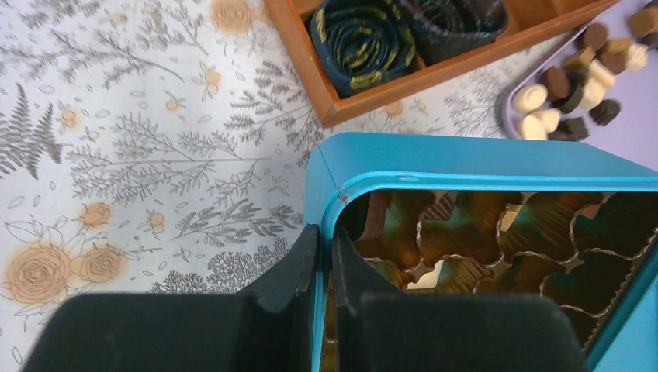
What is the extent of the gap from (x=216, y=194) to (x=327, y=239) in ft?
0.59

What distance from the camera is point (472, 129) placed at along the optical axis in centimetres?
33.9

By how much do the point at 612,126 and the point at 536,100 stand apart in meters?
0.12

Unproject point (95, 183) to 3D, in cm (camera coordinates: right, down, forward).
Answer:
(-18.6, -0.5, 26.1)

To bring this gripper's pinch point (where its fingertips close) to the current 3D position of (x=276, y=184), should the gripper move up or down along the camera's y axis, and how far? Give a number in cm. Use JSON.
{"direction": "up", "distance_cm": 2.3}

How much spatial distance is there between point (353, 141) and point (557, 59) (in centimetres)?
34.0

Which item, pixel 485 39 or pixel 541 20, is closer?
pixel 485 39

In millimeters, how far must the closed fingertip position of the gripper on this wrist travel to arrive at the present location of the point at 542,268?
135

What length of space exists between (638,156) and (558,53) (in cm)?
14.9

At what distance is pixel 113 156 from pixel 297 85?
16.5 cm

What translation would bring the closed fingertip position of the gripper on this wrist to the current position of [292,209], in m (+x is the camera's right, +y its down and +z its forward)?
(-0.030, -0.001, 0.141)

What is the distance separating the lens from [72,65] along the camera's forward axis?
0.27m

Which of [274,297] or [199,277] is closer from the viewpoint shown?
[274,297]

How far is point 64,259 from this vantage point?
24.9cm

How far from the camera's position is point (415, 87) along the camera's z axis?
30.2cm

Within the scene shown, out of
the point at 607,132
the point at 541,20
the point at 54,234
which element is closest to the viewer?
the point at 54,234

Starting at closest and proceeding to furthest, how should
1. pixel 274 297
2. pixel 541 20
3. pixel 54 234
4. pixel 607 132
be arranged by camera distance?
pixel 274 297, pixel 54 234, pixel 541 20, pixel 607 132

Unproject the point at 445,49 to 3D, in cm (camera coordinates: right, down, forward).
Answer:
(9.2, -11.2, 26.5)

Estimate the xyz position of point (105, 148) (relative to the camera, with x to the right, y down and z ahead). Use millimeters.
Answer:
(-182, -33, 266)

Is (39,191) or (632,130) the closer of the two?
(39,191)

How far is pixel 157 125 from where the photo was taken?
277mm

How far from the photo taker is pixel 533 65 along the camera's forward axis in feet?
1.21

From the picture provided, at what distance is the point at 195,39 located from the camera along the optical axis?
29.5 centimetres

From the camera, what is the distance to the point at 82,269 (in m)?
0.25

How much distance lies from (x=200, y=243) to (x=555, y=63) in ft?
1.36

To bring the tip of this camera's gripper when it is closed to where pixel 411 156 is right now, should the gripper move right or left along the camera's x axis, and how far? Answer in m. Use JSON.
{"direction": "right", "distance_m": 0.037}

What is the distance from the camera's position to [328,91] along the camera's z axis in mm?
260
